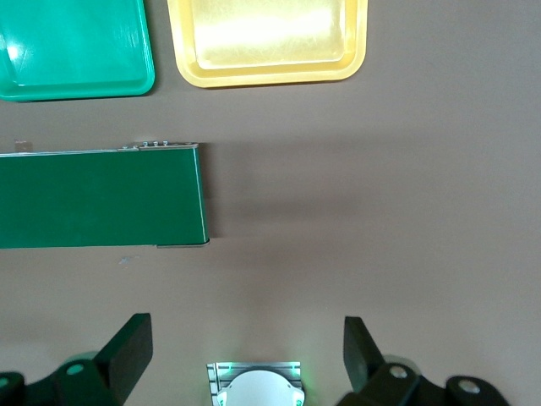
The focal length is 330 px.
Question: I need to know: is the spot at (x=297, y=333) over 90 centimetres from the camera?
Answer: No

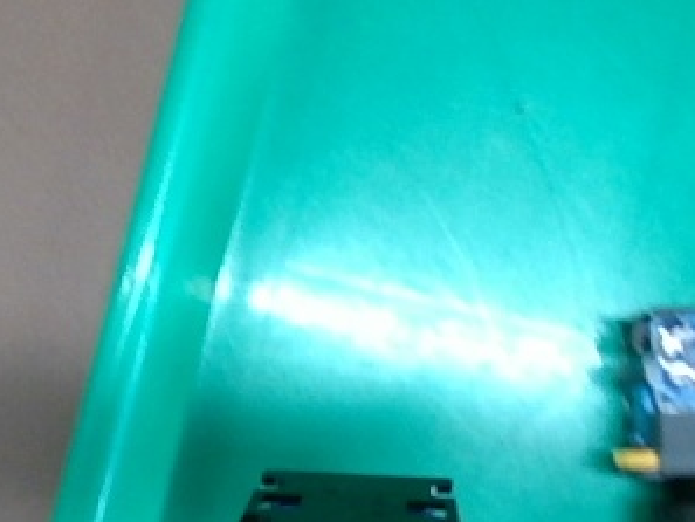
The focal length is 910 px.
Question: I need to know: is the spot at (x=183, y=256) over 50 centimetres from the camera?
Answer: No

